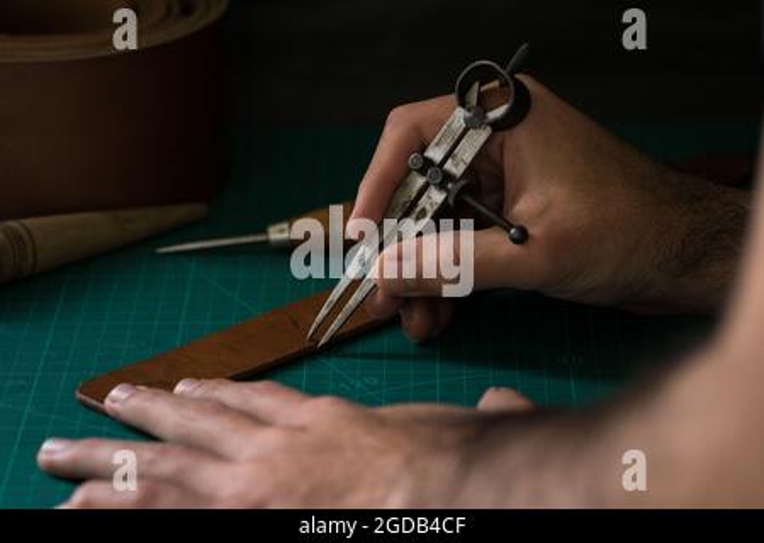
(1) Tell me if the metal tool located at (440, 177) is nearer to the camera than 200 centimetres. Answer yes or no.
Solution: yes
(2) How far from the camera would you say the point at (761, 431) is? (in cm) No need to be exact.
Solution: 68 centimetres
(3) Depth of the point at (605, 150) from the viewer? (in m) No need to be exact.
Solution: 0.93 metres
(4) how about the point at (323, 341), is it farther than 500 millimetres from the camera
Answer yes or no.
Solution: yes
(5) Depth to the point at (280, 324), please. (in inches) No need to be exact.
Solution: 38 inches
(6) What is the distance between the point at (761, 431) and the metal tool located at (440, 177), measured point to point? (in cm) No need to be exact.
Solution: 27 centimetres
